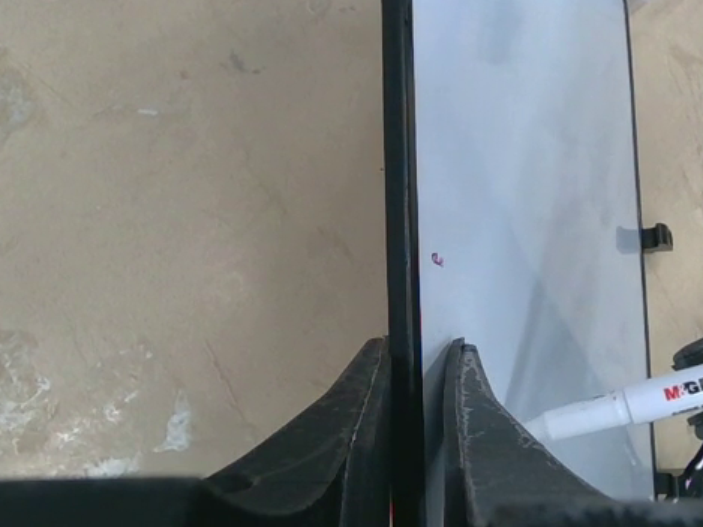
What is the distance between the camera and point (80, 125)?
33.8 cm
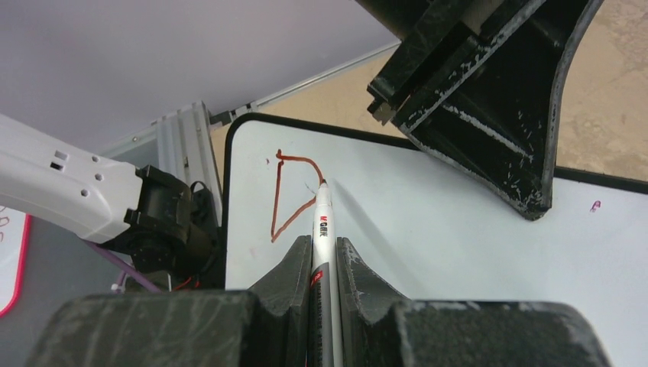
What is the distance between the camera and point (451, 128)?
14.9 cm
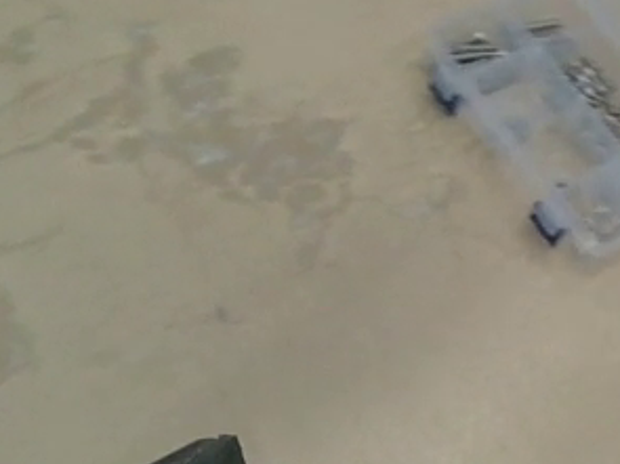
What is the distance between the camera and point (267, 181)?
59.0 cm
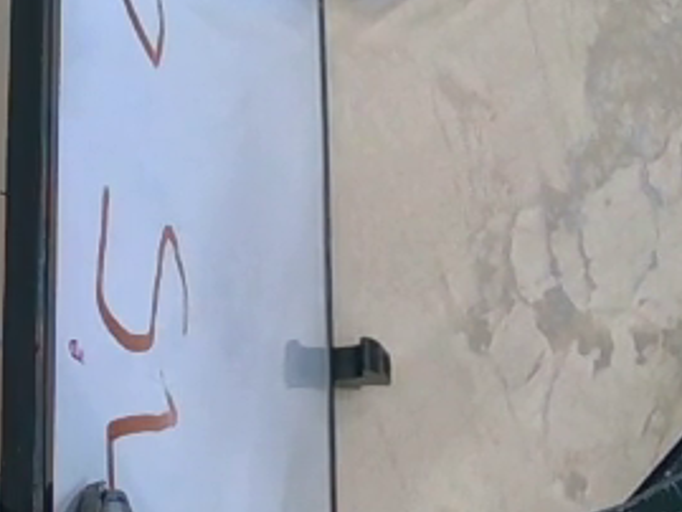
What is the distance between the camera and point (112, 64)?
17.0 cm
